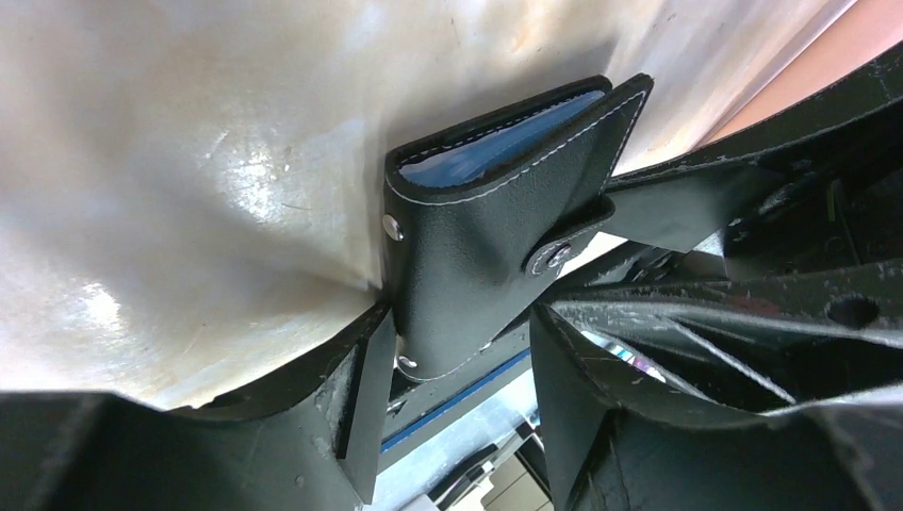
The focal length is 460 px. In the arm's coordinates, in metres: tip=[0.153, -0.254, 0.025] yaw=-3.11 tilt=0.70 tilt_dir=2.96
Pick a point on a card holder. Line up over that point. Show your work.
Card holder: pixel (499, 207)
Where the gripper would land: (459, 315)
Error right in the image ≈ 0.010 m
Error up in the image ≈ 0.052 m
Image right, in the arm's axes = (cos(yaw), sin(yaw)) = (cos(-3.11), sin(-3.11)) = (-1.000, -0.032)
Image up, in the arm's axes = (-sin(yaw), cos(yaw)) = (0.032, -1.000)
Move = error right × image right + error up × image up = 0.010 × (-1.000, -0.032) + 0.052 × (0.032, -1.000) = (-0.008, -0.052) m
New position = tip + move = (0.153, -0.254) + (-0.008, -0.052) = (0.145, -0.306) m
Distance to move = √((-0.008)² + (-0.052)²) = 0.053 m
Lined up before moving (within 0.02 m)? 0.053 ≥ 0.02, so no
